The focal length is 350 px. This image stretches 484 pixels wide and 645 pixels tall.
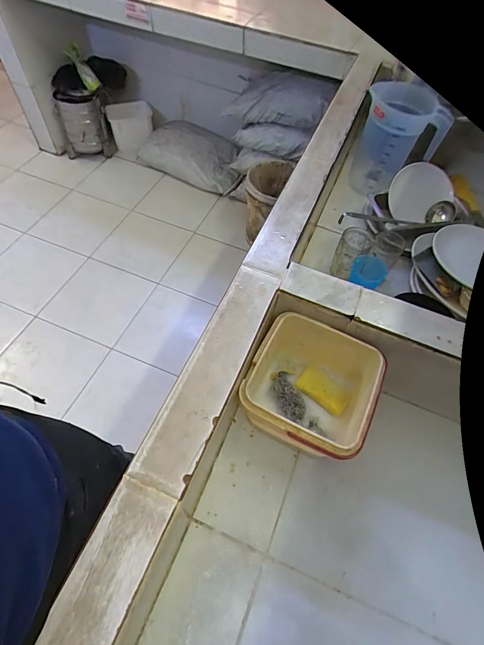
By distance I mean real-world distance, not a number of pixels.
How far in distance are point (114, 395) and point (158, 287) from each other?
640mm

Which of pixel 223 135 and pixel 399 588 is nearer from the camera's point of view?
pixel 399 588

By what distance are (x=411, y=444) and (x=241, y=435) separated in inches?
13.87

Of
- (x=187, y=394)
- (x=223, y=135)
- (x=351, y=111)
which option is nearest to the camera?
(x=187, y=394)

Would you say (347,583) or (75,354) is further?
(75,354)

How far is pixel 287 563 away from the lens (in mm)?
593

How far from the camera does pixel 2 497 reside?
10.77 inches

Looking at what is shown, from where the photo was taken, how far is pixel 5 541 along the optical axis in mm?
269

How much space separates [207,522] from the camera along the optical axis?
0.616m

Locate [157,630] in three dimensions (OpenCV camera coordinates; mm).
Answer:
(-130, 472, 539)

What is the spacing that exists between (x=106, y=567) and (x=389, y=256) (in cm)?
83.9

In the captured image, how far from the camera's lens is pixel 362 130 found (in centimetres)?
107.6

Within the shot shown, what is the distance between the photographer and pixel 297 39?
1279 mm

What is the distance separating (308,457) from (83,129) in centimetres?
255.9

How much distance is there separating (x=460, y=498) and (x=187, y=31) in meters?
1.816

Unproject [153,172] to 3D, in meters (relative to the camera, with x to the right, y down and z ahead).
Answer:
(-0.629, -1.072, 2.504)

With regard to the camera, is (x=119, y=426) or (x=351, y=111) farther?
(x=119, y=426)

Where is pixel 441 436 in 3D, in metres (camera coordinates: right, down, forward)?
(0.411, 0.235, 0.724)

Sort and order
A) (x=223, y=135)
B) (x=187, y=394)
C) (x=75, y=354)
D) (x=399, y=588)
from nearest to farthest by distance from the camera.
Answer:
(x=187, y=394) → (x=399, y=588) → (x=75, y=354) → (x=223, y=135)

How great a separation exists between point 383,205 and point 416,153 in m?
0.173

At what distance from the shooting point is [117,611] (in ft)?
1.251

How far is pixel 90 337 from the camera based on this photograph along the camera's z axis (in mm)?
1674

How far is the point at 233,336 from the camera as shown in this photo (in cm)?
57.6
